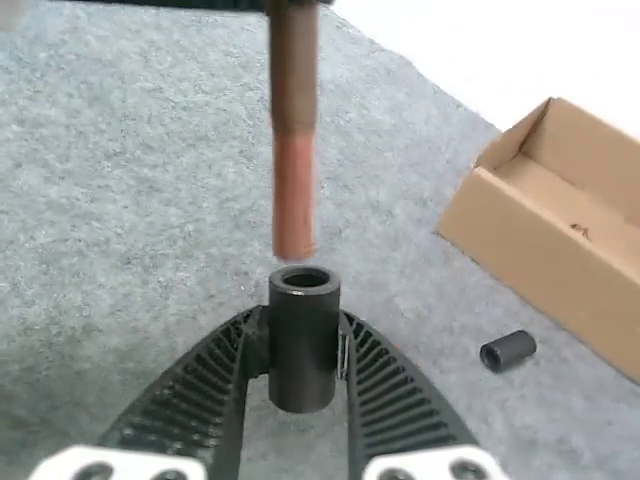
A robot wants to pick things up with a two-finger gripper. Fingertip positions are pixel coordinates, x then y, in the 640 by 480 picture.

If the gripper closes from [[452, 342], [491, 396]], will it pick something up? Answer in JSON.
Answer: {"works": false, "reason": "misses"}

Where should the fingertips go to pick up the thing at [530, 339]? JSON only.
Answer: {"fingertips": [[487, 328], [523, 380]]}

